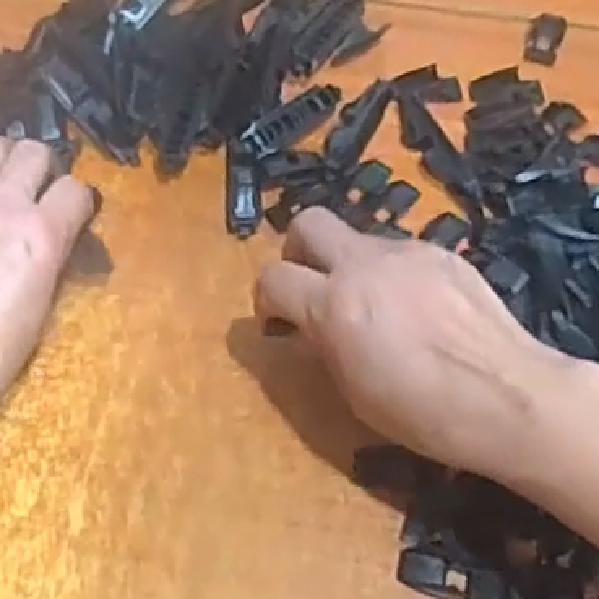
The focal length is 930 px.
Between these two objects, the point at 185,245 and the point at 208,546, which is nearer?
the point at 208,546

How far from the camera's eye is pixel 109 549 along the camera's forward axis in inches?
16.50

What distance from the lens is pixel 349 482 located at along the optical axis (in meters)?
0.44

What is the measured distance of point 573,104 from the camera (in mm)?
563

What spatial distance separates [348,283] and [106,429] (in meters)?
0.15

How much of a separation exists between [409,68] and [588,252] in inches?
6.46

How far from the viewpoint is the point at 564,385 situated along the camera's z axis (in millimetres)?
354

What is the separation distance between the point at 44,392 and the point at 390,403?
18.1 centimetres

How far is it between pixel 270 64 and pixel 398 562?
27.9cm

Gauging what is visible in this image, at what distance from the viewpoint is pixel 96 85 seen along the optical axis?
51.7 cm

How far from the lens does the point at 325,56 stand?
22.09 inches

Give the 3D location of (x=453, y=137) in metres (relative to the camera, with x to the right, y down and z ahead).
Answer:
(0.088, -0.094, 0.542)

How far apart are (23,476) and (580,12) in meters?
0.44

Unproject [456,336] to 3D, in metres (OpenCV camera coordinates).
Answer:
(0.059, 0.013, 0.366)

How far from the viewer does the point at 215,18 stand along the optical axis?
0.55m

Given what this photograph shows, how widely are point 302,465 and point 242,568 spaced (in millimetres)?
54

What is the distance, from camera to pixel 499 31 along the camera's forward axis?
1.951ft

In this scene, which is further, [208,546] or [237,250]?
[237,250]

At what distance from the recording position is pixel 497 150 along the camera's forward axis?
53.9cm

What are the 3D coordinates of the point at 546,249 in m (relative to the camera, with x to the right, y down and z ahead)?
(0.123, -0.027, 0.485)
